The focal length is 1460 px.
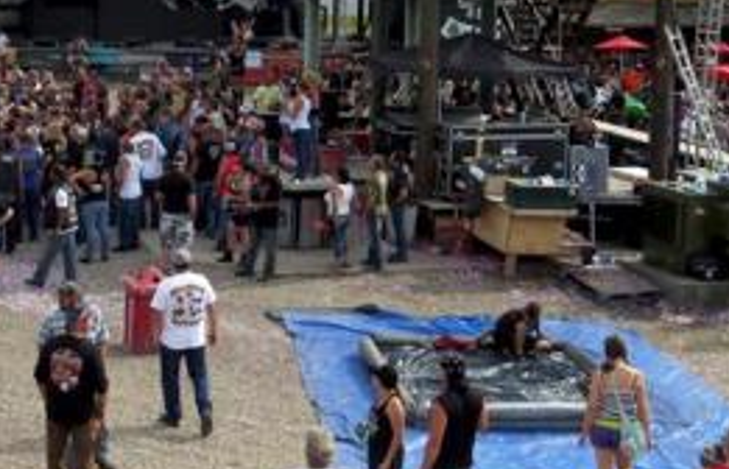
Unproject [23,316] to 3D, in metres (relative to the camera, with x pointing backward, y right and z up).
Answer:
(-14.67, -3.44, -0.84)

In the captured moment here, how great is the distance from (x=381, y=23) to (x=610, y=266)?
21.7 feet

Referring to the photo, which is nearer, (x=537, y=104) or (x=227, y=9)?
(x=537, y=104)

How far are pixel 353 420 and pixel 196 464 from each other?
5.85ft

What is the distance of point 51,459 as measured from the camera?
984cm

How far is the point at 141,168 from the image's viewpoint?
17.9 meters

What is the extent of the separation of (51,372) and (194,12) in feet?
121

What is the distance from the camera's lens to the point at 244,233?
17.9 metres

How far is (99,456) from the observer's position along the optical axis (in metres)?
10.7

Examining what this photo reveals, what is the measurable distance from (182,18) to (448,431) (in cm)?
3810

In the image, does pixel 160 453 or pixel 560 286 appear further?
pixel 560 286

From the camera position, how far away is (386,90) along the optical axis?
23743 millimetres

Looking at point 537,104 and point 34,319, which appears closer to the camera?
point 34,319

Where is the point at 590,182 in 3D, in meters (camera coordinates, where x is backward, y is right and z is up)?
(-19.45, 2.95, 0.69)

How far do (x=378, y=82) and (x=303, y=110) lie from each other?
2.69m

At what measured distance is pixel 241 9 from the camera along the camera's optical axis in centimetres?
4565

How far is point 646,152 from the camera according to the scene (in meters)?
23.5

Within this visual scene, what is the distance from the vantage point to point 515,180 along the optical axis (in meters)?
18.0

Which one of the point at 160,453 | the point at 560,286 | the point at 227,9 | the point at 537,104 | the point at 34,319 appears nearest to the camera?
the point at 160,453

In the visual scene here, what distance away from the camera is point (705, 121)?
21.0 m

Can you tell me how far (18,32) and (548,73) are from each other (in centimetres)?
2678

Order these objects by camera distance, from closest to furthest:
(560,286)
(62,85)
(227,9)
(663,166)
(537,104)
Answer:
(560,286) → (663,166) → (537,104) → (62,85) → (227,9)

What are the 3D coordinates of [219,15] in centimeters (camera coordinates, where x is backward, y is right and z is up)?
(-4574, -458, 692)
